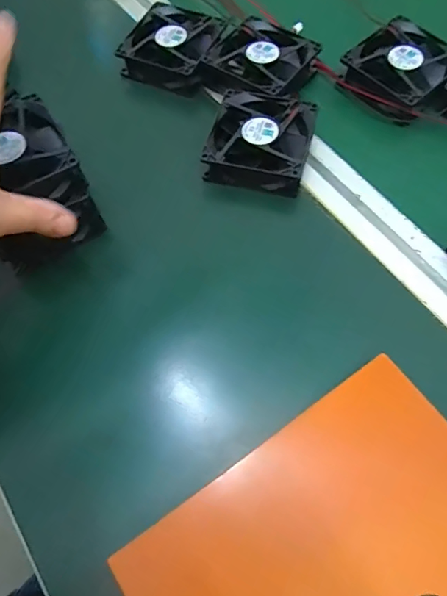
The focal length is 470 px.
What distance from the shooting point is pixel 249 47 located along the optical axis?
415mm

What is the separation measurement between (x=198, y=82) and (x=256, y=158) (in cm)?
12.6

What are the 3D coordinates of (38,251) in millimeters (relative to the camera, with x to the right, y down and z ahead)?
(-141, -35, 355)

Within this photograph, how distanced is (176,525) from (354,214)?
25.4cm

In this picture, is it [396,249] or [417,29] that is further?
[417,29]

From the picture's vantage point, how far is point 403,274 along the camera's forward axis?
34.2 centimetres

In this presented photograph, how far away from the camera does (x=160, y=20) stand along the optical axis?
0.45 metres

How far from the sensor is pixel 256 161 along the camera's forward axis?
0.37 meters

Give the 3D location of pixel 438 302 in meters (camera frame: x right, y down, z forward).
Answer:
(0.151, 0.003, 0.333)

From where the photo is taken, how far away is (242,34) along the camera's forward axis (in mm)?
427

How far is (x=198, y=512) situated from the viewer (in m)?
0.26

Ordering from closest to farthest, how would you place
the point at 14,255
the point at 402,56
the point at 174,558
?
the point at 174,558 → the point at 14,255 → the point at 402,56

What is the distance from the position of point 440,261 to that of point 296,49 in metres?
0.23

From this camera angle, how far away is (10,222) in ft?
0.88

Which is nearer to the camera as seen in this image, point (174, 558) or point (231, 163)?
point (174, 558)

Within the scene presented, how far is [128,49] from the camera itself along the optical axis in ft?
1.40

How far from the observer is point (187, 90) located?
1.438ft

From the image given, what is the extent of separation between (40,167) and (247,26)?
0.25m

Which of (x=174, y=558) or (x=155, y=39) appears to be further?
(x=155, y=39)

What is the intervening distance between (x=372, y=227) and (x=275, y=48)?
0.19 metres

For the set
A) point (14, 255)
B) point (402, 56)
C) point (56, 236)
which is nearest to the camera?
point (56, 236)

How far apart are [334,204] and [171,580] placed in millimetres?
280

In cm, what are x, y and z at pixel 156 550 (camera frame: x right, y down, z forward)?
(-3.6, 13.6, 25.3)
